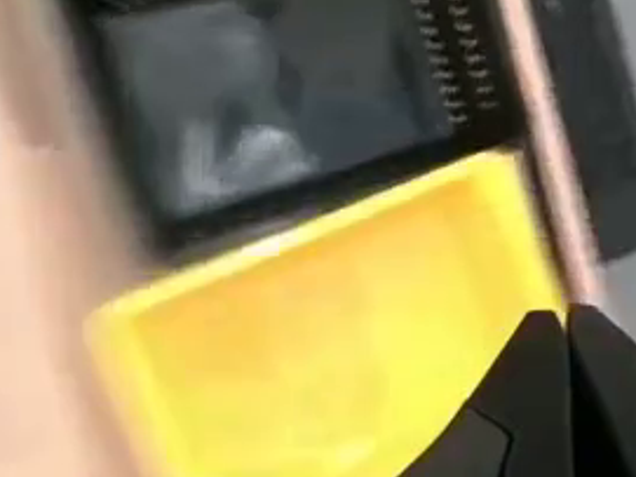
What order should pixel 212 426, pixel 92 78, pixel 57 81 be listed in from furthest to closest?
pixel 57 81, pixel 212 426, pixel 92 78

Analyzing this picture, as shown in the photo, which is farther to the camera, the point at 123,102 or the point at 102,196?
the point at 102,196

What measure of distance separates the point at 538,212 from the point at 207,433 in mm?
183

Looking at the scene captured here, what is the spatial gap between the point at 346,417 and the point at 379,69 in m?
0.150

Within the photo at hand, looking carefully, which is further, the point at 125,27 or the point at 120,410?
the point at 120,410

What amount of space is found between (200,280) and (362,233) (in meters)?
0.083

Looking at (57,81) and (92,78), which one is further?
(57,81)

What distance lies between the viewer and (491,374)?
7.9 cm

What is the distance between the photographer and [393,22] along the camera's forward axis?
332mm

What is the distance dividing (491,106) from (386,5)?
0.071 metres

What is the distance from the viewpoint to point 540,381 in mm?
76

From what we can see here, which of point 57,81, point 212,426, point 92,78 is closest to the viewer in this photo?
point 92,78

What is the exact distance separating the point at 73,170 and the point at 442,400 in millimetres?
188

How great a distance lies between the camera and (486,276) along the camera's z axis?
297mm

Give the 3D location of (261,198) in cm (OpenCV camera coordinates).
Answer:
(-2.0, -1.5, 29.4)

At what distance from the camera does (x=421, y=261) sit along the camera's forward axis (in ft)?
1.027

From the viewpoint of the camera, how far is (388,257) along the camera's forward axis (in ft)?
1.031

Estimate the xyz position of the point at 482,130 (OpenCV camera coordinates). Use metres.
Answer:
(0.068, -0.044, 0.304)

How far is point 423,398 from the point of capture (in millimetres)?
325

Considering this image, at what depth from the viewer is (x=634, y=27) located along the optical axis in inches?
55.99

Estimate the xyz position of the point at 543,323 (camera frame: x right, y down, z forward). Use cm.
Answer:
(2.9, 1.1, 9.4)

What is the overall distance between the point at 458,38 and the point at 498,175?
67 mm

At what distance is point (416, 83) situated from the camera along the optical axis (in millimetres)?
330
